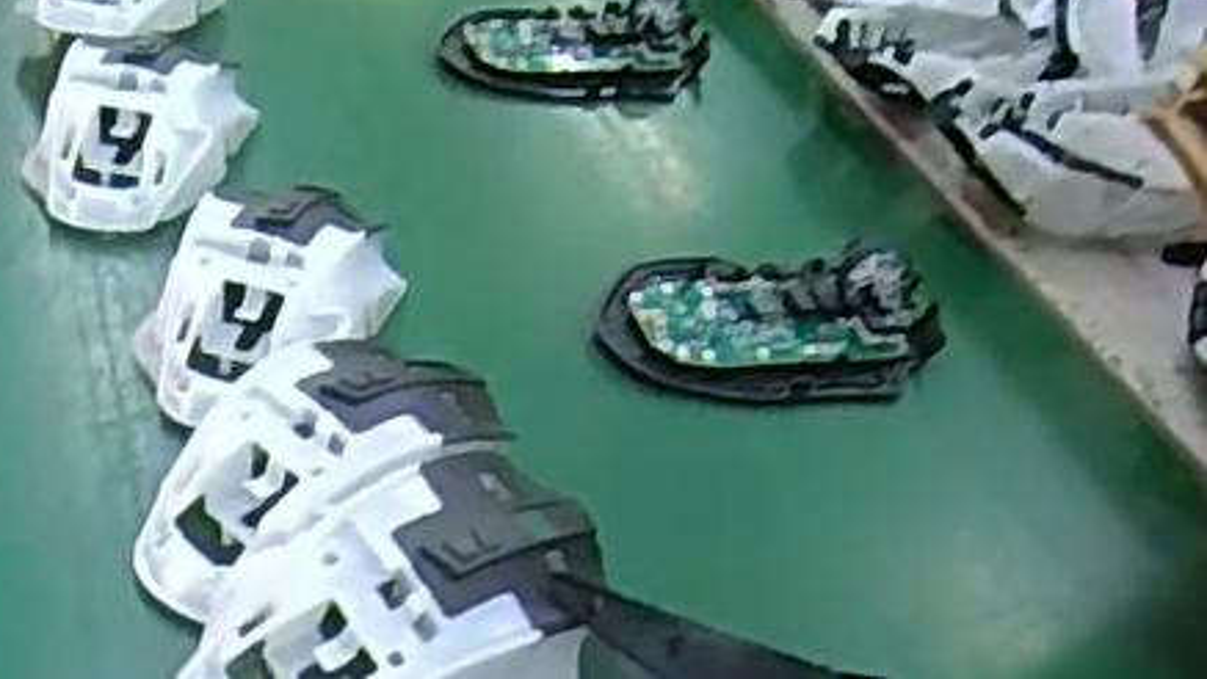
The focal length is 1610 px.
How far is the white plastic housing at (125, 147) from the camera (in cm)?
58.5
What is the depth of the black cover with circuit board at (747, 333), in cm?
53.5
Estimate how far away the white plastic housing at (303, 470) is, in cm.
44.8
